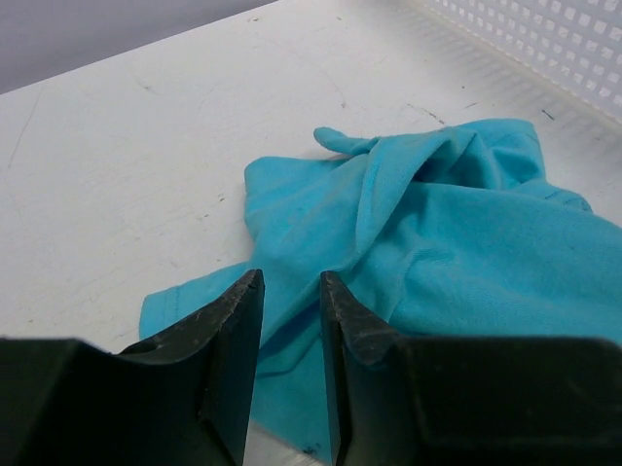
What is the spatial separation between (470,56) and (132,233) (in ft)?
0.993

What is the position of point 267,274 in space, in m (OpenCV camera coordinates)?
(-0.019, 0.018, 0.161)

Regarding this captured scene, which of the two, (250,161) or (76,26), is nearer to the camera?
(250,161)

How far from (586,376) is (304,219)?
135 mm

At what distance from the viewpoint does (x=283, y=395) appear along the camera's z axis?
16.6 cm

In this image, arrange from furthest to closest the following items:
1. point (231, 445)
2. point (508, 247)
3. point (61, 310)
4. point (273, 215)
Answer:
1. point (61, 310)
2. point (273, 215)
3. point (508, 247)
4. point (231, 445)

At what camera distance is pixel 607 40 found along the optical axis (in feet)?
0.784

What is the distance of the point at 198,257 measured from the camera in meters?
0.223

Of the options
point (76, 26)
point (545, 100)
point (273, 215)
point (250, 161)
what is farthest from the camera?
point (76, 26)

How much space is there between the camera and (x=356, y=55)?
0.333m

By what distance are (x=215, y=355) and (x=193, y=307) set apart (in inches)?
5.04

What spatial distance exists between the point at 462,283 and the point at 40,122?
333 millimetres

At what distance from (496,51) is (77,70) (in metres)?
0.369

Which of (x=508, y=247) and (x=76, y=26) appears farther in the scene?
(x=76, y=26)

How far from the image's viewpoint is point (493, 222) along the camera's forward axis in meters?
0.146

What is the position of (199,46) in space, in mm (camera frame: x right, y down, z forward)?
(-104, -173, 352)

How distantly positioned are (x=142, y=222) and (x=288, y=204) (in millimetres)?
111

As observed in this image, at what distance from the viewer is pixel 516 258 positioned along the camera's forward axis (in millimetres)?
140

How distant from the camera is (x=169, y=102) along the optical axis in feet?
1.003

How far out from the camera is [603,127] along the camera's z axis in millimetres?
270

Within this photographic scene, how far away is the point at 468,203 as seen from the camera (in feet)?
0.497

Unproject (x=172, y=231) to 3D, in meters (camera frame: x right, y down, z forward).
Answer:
(-0.085, -0.001, 0.234)

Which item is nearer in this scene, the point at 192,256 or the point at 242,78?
the point at 192,256
